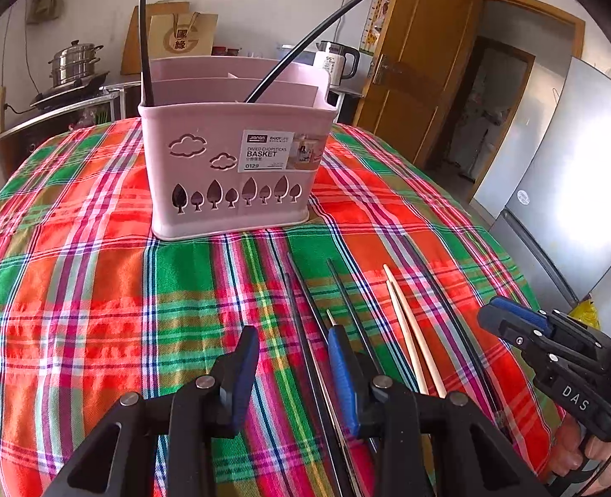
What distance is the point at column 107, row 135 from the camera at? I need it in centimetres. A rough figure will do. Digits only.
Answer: 32
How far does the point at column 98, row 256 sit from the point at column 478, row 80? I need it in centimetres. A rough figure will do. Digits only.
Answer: 394
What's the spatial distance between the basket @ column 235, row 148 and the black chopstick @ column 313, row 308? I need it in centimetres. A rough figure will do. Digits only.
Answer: 12
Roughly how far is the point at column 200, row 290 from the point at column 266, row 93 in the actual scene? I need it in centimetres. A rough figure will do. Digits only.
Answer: 16
